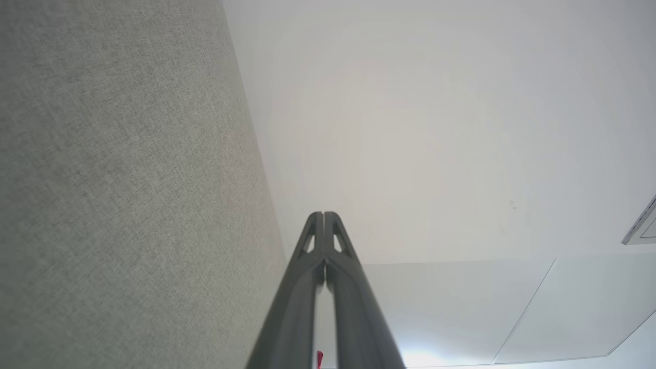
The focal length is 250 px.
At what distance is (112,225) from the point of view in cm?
14.2

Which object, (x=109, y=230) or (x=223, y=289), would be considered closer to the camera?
(x=109, y=230)

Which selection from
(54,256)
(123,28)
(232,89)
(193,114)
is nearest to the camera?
(54,256)

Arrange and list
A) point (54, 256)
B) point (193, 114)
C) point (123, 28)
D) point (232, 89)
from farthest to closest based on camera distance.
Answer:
point (232, 89) > point (193, 114) > point (123, 28) > point (54, 256)

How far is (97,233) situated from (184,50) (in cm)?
16.3

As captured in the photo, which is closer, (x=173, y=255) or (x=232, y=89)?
(x=173, y=255)

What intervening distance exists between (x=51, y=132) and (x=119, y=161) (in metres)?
0.04

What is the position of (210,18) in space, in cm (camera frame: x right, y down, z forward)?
(-12.4, -17.2, 26.6)

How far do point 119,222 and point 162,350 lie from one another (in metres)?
0.10

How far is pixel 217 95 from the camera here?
266 millimetres

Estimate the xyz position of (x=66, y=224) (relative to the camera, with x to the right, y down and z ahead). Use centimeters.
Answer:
(-12.8, 2.4, 11.9)

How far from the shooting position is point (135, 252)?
0.16 metres

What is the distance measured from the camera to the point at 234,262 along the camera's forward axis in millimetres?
276

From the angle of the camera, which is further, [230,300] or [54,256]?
[230,300]

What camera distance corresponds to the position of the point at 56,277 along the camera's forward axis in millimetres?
114

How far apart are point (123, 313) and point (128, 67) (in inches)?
6.08

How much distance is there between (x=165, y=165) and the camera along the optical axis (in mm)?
184

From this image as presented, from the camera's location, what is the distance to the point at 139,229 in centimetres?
16.0

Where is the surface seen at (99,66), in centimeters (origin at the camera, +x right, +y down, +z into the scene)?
(-13.1, -6.4, 13.9)

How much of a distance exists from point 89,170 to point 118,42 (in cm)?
8.4

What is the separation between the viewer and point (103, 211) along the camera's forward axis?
138 millimetres

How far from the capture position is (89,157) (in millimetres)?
132

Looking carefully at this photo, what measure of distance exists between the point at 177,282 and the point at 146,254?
0.129ft
